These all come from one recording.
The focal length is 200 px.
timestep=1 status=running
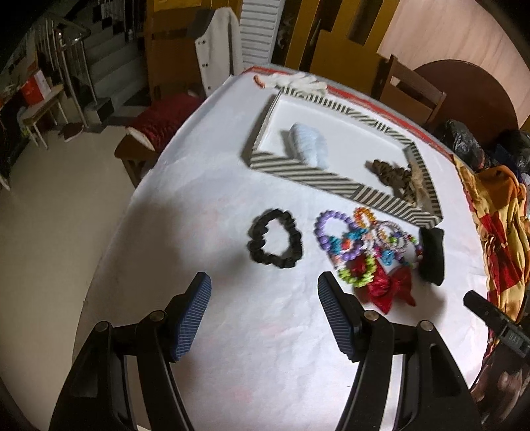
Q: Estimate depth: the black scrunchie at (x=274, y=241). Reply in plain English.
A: Roughly 23.1 centimetres.
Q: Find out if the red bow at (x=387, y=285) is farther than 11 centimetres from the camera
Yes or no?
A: yes
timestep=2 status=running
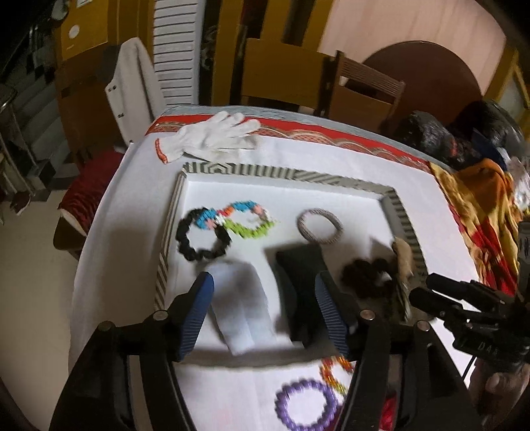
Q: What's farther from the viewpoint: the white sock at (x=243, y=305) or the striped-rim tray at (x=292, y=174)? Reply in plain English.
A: It would be the striped-rim tray.
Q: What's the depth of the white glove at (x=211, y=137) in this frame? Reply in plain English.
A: Estimated at 31.7 centimetres.
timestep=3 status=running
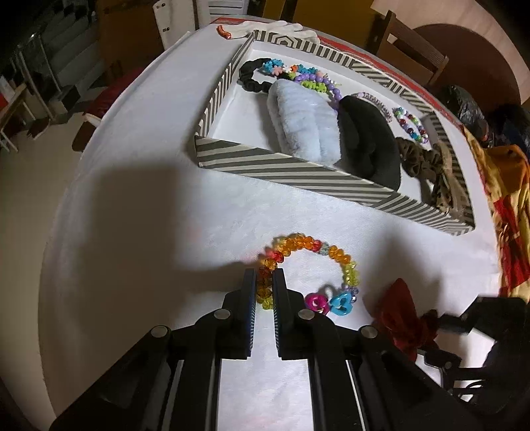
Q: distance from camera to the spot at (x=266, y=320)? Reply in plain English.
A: Approximately 12.4 centimetres.
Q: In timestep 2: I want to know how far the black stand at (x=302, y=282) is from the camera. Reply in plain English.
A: The depth is 19.4 centimetres.
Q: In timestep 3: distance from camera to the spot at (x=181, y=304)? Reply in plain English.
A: I'd estimate 11.6 centimetres.
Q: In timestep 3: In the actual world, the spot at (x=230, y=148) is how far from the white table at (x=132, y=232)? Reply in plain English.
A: Just about 9.0 centimetres.
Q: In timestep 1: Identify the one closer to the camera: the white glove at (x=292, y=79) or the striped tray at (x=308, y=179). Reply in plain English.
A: Closer: the striped tray
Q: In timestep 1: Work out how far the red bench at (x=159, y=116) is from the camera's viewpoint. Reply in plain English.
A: About 76.7 centimetres from the camera.
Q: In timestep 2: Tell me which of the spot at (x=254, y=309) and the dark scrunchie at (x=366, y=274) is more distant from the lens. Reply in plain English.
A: It would be the dark scrunchie at (x=366, y=274).
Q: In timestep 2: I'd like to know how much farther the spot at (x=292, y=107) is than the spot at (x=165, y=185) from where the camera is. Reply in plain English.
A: The spot at (x=292, y=107) is farther by 58.9 centimetres.
